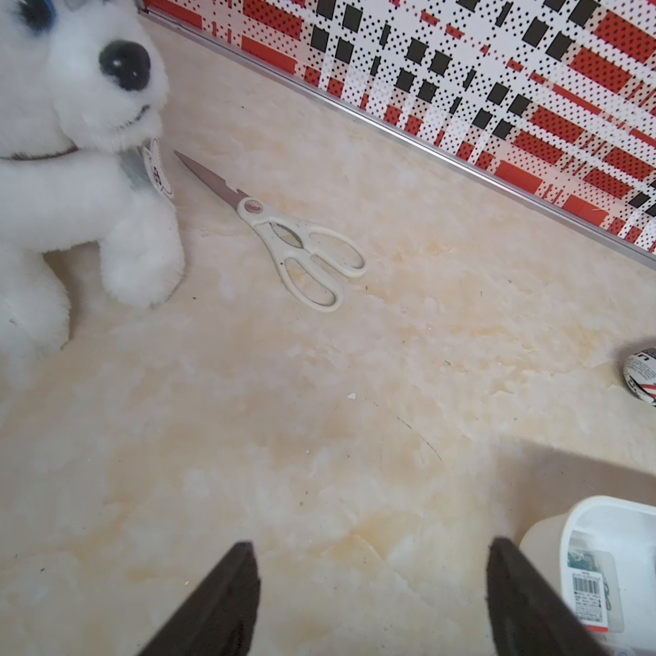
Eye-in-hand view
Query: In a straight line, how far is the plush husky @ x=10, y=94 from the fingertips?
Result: 19.6 cm
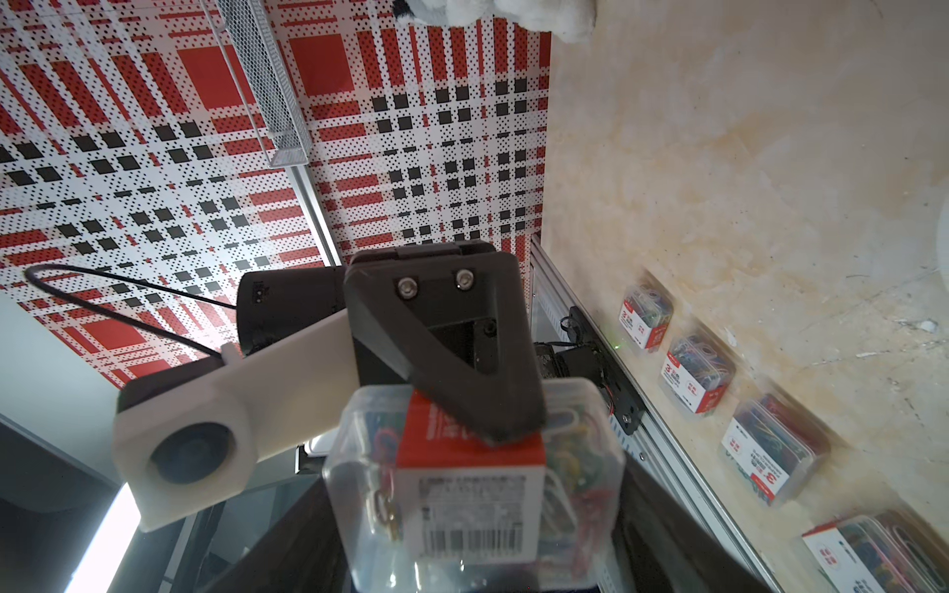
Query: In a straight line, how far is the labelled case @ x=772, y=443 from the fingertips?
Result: 26.6 cm
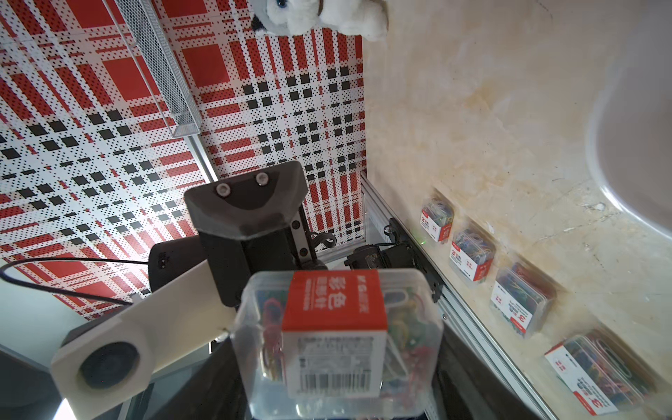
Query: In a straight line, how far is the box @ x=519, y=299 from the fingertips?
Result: 26.0 cm
